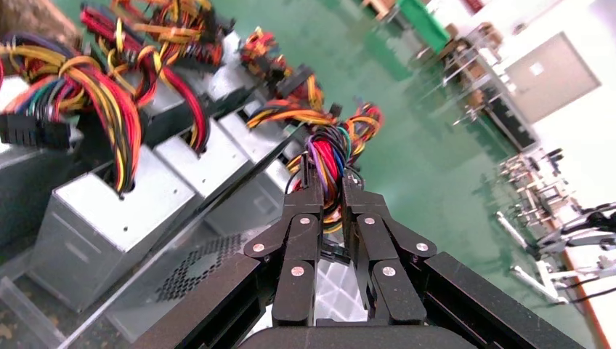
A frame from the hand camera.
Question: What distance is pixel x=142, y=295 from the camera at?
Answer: 338 mm

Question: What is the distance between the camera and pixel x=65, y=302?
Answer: 293 mm

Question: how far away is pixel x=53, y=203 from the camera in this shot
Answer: 214 mm

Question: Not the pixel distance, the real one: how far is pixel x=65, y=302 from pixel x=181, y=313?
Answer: 305 mm

